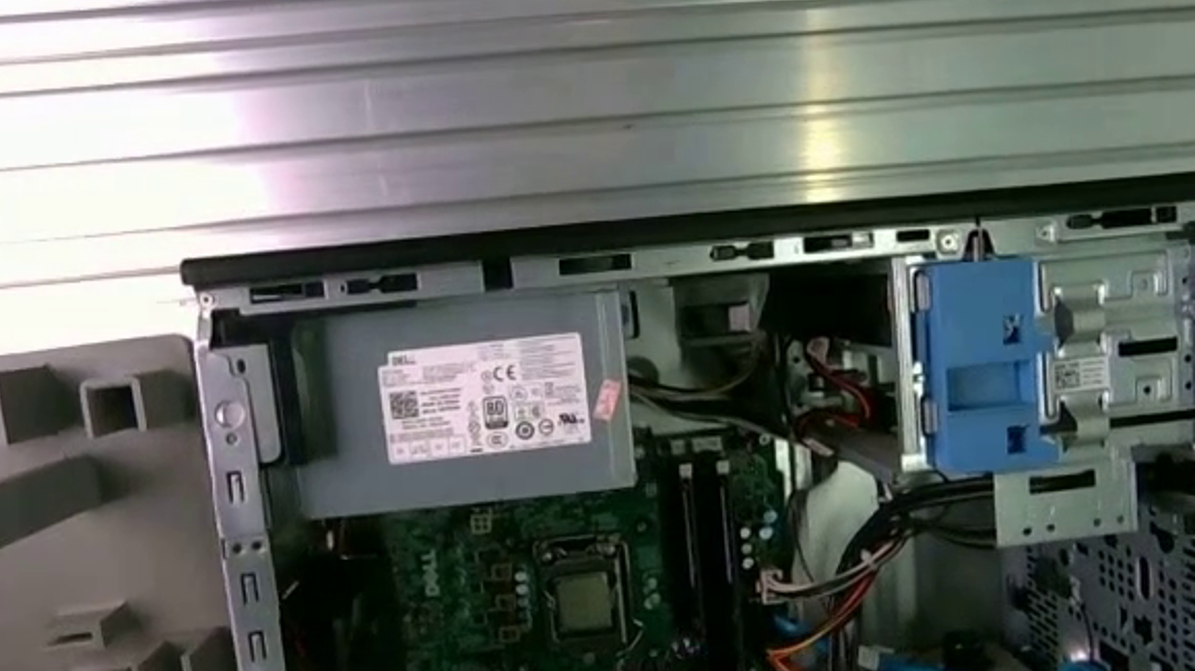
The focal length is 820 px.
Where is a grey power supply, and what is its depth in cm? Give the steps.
Position in the image: (477, 401)
Opposite edges: (303, 418), (625, 385)
Size in the image = √((625 − 303)² + (418 − 385)²) = 324 px
Physical size ≈ 12.3 cm
Depth = focal length × physical size ÷ size in the image = 820 × 12.3 ÷ 324 = 31.1 cm
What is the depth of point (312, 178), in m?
0.454
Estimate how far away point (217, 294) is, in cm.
29.3
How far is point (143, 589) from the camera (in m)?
0.459
